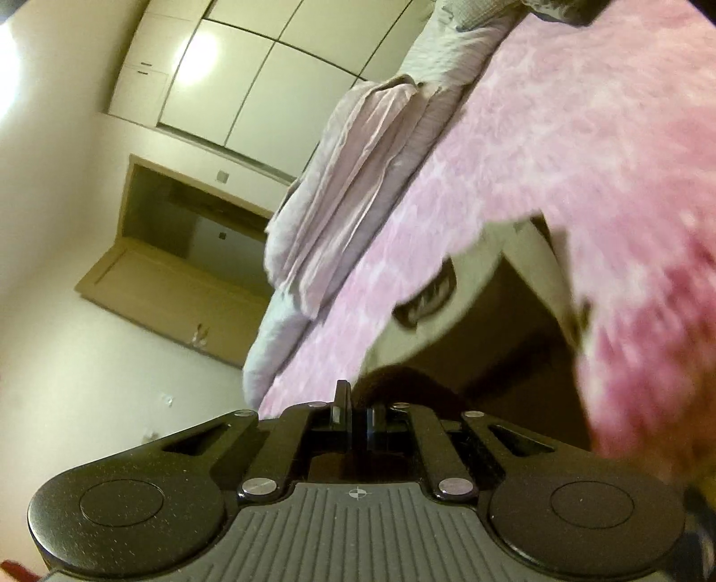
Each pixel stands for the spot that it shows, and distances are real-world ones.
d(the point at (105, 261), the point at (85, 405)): 4 feet
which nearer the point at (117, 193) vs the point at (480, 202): the point at (480, 202)
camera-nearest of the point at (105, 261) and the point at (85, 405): the point at (85, 405)
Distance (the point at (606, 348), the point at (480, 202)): 1 foot
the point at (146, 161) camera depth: 7 feet
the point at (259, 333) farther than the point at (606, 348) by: 4 feet
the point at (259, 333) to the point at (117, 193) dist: 7 feet
